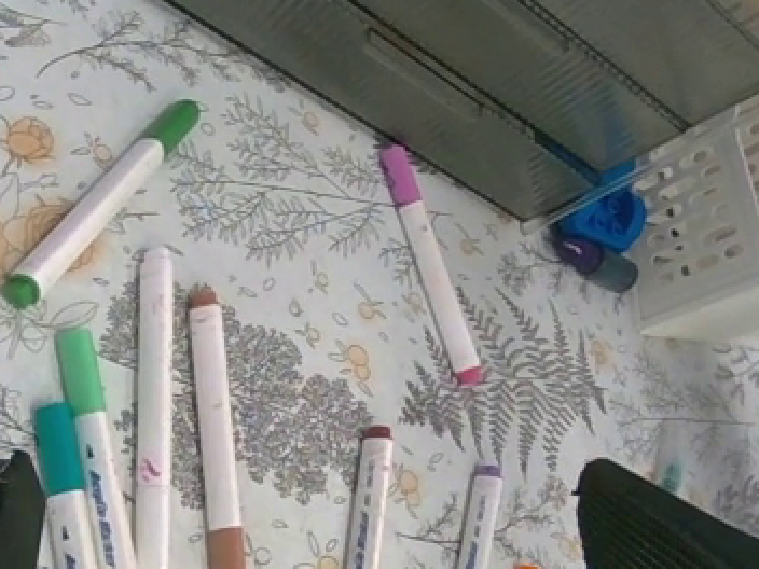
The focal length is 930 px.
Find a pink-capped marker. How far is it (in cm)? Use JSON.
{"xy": [397, 169], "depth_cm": 45.9}
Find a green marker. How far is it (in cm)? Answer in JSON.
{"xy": [61, 246], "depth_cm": 33.2}
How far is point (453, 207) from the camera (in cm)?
49.0
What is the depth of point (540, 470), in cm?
46.9
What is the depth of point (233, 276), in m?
0.387
